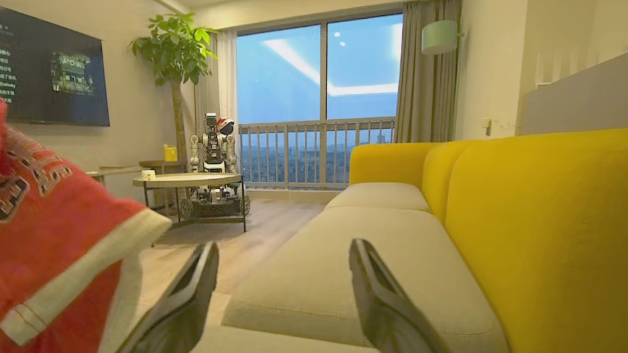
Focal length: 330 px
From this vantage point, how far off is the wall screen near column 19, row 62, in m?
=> 1.920
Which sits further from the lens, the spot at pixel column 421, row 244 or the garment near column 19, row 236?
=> spot at pixel column 421, row 244
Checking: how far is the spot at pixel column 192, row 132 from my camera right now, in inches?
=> 138.8
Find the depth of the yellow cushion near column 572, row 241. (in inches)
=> 19.3
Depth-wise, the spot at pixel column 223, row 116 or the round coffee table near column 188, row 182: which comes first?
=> round coffee table near column 188, row 182
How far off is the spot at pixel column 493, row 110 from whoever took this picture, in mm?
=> 2005
